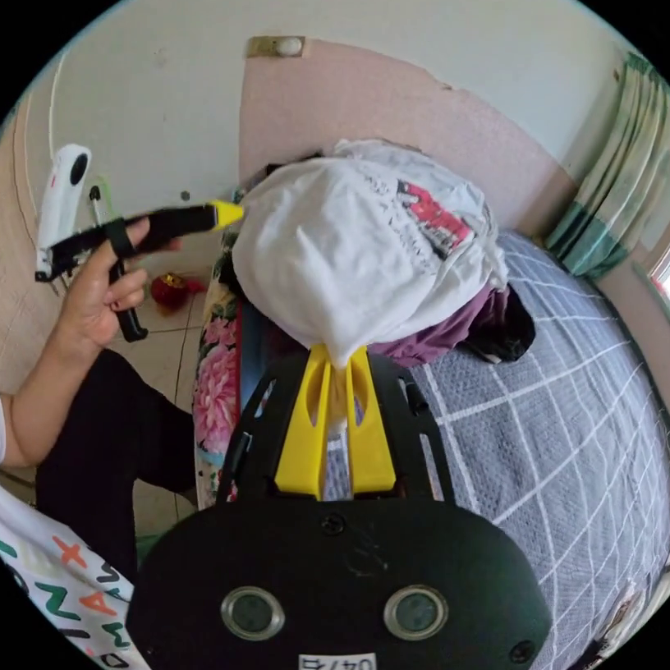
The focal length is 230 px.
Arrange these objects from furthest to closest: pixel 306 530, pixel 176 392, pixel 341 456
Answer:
pixel 176 392, pixel 341 456, pixel 306 530

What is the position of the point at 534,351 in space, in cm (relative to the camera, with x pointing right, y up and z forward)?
(51.7, -3.4, 46.0)

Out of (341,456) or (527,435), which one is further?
(527,435)

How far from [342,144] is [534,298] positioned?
2.901 ft

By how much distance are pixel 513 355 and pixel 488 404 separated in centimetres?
14.9

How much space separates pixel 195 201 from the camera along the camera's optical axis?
2.650 feet

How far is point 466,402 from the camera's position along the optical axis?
1.124ft

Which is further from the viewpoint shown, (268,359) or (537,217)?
(537,217)

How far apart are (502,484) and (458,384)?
0.625ft

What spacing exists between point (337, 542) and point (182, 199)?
3.873 ft

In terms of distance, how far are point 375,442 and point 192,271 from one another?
1317mm

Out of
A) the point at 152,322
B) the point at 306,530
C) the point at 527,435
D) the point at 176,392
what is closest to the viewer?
the point at 306,530

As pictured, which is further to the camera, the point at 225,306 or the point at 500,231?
the point at 500,231

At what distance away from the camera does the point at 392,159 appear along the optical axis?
1.949ft

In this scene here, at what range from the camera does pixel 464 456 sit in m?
0.281

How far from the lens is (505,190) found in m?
0.938

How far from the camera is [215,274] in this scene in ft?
1.507

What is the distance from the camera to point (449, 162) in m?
0.829

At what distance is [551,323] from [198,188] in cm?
143.5

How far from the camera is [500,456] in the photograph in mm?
287

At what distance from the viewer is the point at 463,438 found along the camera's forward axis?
11.81 inches

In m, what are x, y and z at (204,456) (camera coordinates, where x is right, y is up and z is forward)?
(-0.181, -0.163, 0.261)

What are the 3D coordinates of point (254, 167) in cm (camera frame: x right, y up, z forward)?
(-32.5, 66.8, 75.5)
